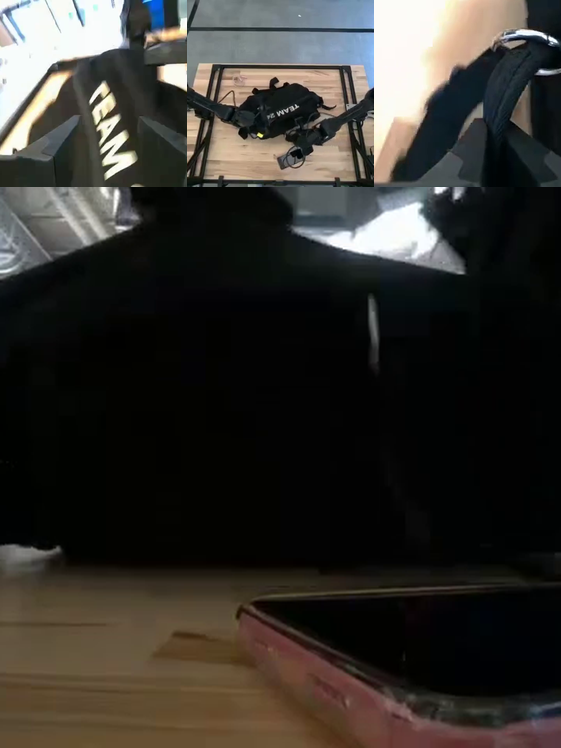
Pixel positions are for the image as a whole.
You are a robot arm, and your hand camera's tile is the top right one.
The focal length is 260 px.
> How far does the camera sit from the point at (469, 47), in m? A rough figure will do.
It's roughly 0.23 m from the lens.
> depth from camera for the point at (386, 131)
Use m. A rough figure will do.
Close to 0.20 m.
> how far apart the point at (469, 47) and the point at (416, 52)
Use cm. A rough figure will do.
roughly 5 cm
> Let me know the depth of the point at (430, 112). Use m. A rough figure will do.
About 0.21 m from the camera.
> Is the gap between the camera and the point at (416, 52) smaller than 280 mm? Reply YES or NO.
YES
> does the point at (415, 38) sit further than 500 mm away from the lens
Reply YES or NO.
NO
